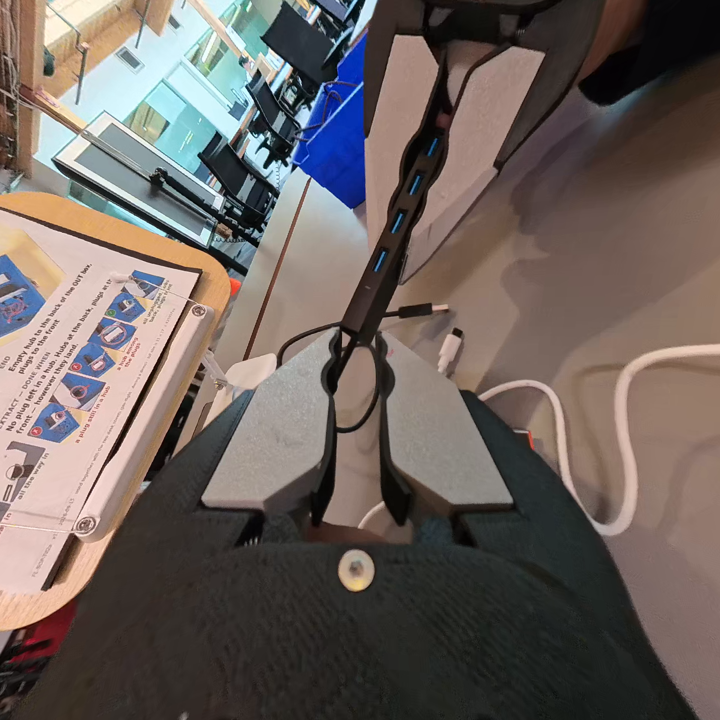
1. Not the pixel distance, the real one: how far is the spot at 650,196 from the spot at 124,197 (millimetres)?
Around 905 mm
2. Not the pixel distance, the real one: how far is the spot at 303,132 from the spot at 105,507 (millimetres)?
Around 482 mm
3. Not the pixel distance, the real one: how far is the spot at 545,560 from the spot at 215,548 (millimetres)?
Around 60 mm
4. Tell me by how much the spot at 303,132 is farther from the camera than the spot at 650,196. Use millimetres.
Around 250 mm
